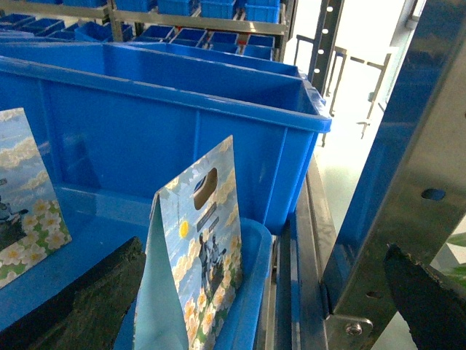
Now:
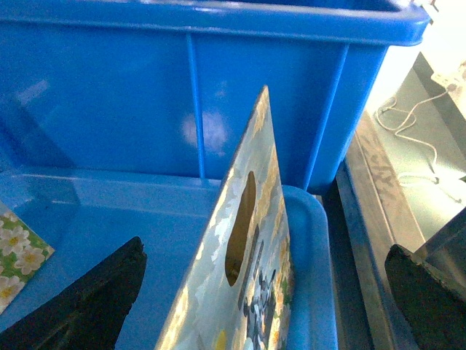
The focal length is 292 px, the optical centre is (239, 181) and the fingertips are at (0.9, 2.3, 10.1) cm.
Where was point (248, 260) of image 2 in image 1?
[206, 212]
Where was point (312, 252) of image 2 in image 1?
[256, 259]
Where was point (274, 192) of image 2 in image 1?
[231, 196]
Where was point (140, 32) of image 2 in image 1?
[169, 105]
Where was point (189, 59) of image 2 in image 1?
[196, 125]
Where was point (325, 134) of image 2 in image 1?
[277, 183]
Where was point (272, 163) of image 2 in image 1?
[231, 177]
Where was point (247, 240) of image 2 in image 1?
[208, 200]
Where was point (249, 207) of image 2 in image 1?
[211, 186]
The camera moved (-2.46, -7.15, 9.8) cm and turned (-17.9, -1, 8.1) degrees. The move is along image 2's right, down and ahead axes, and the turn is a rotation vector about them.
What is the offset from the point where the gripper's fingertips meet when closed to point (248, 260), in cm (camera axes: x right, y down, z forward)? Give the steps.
Same point in image 1: (206, 212)
Lens distortion: small
With the camera's turn undone = (206, 212) rotated by (17.9, 1, -8.1) degrees = (209, 124)
Disparity in y = 124 - 260 = -136 px
Pixels from centre = 124 - 181 = -57 px
Depth = (focal length * move down - pixels from centre * move ahead) / disparity = (292 * (-7.15) - (-57) * 9.8) / (-136) = (-2087.8 - (-558.6)) / (-136) = -1529.2 / (-136) = 11.2 cm
Right of the camera = (x - centre x) * depth / focal length = (248 - 239) * 11.2 / 292 = 0.3 cm
Down from the camera = (y - centre y) * depth / focal length = (260 - 181) * 11.2 / 292 = 3.0 cm
Offset = (right, down, depth) - fingertips = (0.3, 3.0, 11.2) - (0.9, 2.3, 10.1) = (-0.6, 0.7, 1.1) cm
Between the fingers? maybe
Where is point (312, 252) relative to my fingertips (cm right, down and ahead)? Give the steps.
Same point in image 1: (256, 259)
Lens distortion: small
With the camera's turn undone = (256, 259) rotated by (17.9, 1, -8.1) degrees = (265, 163)
Disparity in y = 163 - 252 = -89 px
Pixels from centre = 163 - 181 = -18 px
Depth = (focal length * move down - pixels from centre * move ahead) / disparity = (292 * (-7.15) - (-18) * 9.8) / (-89) = (-2087.8 - (-176.4)) / (-89) = -1911.4 / (-89) = 21.5 cm
Right of the camera = (x - centre x) * depth / focal length = (312 - 239) * 21.5 / 292 = 5.4 cm
Down from the camera = (y - centre y) * depth / focal length = (252 - 181) * 21.5 / 292 = 5.2 cm
Offset = (right, down, depth) - fingertips = (5.4, 5.2, 21.5) - (0.9, 2.3, 10.1) = (4.5, 2.9, 11.4) cm
Between the fingers? no
